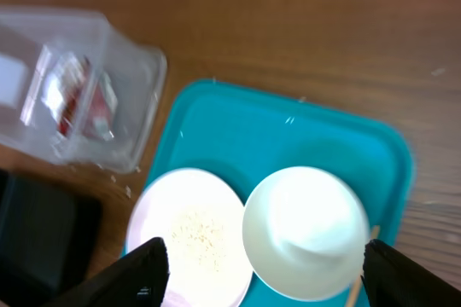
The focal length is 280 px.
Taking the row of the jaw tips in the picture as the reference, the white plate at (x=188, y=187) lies above it.
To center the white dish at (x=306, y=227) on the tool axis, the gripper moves 2 in to the right and 5 in down.
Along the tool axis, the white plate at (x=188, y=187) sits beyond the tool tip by 9 in.
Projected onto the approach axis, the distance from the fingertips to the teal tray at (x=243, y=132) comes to 10 in.
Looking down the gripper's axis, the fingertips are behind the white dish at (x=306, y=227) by 6 in.
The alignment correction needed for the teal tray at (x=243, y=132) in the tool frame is 1 in to the left and 2 in down.
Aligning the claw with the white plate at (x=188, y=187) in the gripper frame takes 4 in to the left and 5 in down.
